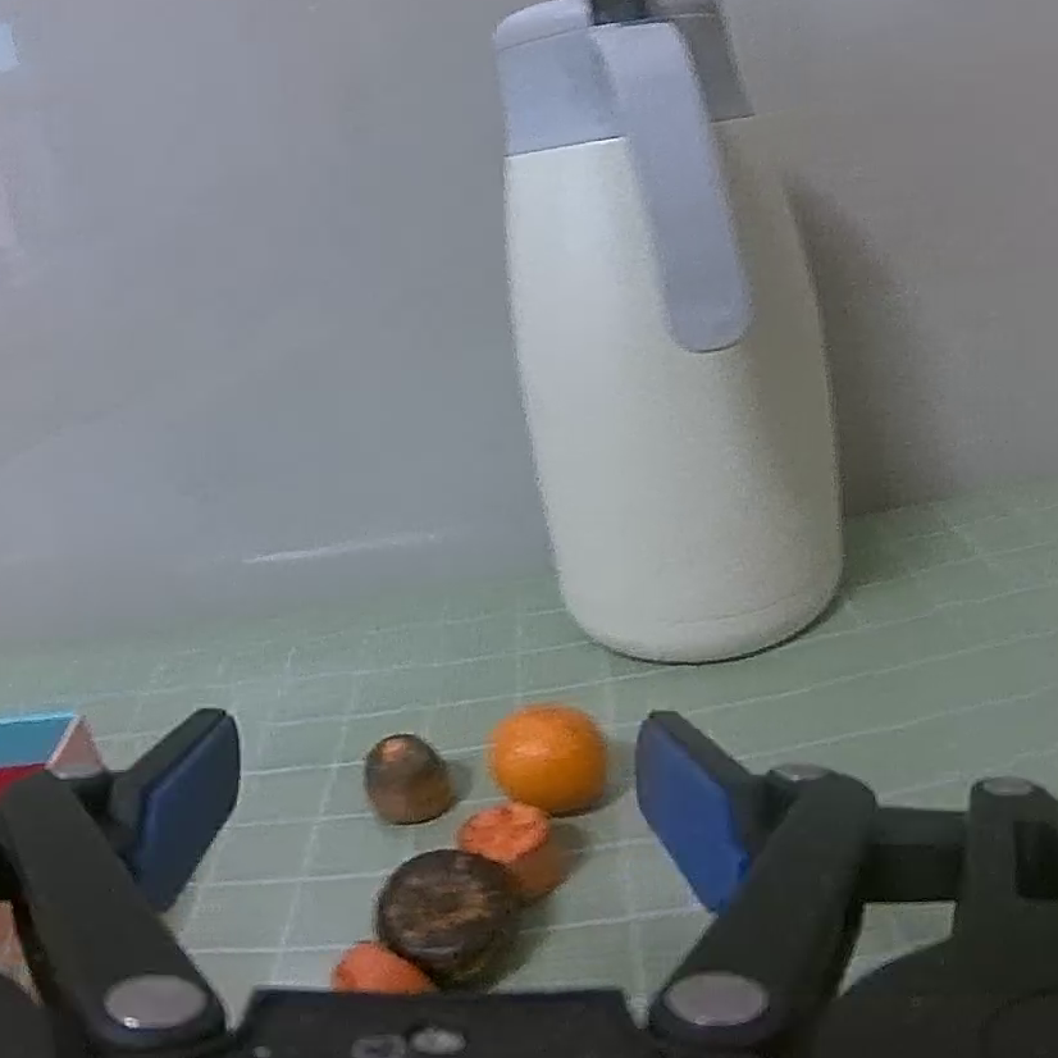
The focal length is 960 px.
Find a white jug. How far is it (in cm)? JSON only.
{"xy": [671, 317], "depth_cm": 28.7}
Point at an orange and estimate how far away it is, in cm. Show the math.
Position in the image: (543, 751)
Opposite edges: (489, 759), (606, 759)
Size in the image = 606 - 489 = 117 px
Actual size ≈ 3.9 cm
Depth = focal length · actual size / size in the image = 960 · 3.9 / 117 = 32.0 cm
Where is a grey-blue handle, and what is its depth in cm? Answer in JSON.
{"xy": [643, 56], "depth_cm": 27.8}
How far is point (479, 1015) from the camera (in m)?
0.056
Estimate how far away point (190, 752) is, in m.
0.115
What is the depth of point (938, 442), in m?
0.468
